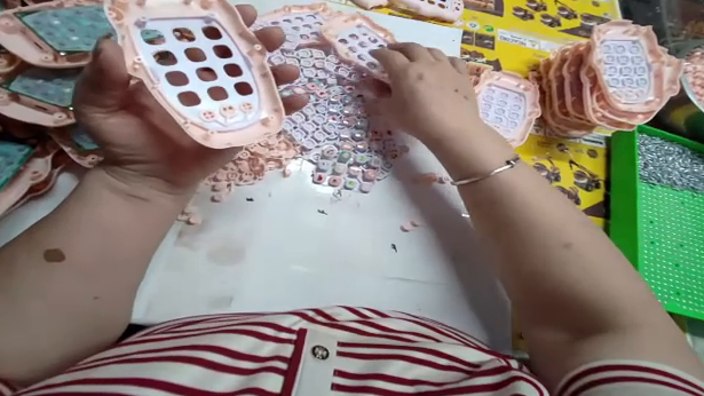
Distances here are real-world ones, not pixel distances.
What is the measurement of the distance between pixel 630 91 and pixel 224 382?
1.403 feet

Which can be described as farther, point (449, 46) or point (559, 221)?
point (449, 46)

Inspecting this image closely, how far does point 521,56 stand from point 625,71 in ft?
0.45

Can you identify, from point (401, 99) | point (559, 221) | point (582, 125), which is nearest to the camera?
point (559, 221)

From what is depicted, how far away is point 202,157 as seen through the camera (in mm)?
230

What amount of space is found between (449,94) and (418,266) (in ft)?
0.65

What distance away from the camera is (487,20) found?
1.407 ft

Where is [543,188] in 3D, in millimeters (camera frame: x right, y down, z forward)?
(134, -10, 264)

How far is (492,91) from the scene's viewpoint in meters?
0.37

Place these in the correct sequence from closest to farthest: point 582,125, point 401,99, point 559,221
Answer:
point 559,221
point 401,99
point 582,125

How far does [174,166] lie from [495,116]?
30.2 cm

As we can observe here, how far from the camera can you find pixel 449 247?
13.86 inches

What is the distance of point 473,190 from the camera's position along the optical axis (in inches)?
10.97

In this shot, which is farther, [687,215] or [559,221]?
[687,215]

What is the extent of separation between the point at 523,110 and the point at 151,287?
0.40 metres

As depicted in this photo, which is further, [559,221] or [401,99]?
[401,99]

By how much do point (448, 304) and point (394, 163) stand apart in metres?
0.17

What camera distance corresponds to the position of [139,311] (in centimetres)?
29.2

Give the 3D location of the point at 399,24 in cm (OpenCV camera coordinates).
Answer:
(5.8, -27.4, 39.7)

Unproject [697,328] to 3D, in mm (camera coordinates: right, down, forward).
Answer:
(339, 163, 407)

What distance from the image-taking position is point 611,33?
0.32 meters

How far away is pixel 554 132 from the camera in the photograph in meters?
0.42

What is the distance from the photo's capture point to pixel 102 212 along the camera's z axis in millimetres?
220
